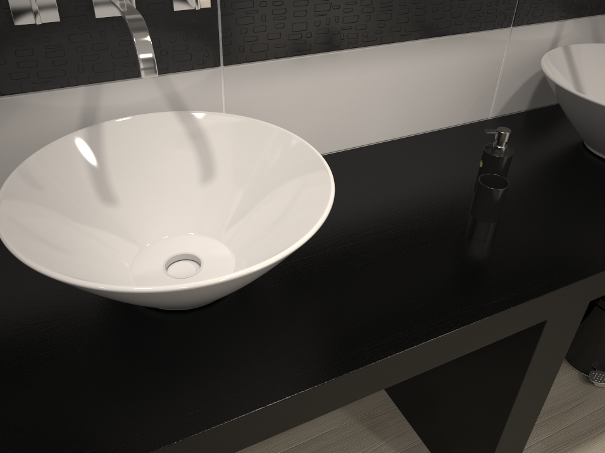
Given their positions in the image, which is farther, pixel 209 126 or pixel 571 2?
pixel 571 2

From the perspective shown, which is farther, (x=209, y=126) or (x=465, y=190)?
(x=465, y=190)

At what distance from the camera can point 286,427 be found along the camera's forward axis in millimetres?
918

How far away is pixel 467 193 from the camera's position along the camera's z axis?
137 cm

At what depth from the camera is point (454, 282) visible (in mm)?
1101

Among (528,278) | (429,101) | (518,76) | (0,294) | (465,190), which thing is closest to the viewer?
(0,294)

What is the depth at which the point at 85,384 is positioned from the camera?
2.89 feet

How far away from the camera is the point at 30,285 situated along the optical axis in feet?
3.46

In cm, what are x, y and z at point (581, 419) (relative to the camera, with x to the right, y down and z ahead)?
(92, 64, 185)

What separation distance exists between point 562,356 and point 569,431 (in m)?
0.68

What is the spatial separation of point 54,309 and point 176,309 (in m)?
0.22

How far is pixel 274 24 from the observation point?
1.23 meters

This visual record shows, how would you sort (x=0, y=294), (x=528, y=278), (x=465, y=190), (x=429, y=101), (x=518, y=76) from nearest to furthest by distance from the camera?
(x=0, y=294)
(x=528, y=278)
(x=465, y=190)
(x=429, y=101)
(x=518, y=76)

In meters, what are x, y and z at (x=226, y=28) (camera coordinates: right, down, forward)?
(-0.16, -0.42, 1.19)

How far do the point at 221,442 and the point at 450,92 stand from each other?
3.79ft

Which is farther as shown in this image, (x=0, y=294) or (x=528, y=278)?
(x=528, y=278)

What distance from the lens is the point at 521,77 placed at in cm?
168

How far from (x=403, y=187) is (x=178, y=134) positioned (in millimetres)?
556

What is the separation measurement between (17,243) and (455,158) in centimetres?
109

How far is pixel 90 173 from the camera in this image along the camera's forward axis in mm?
1092

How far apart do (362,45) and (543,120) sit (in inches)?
27.8

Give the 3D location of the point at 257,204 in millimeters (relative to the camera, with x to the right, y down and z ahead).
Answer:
(-90, -44, 1121)

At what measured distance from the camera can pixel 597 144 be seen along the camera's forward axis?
148 centimetres
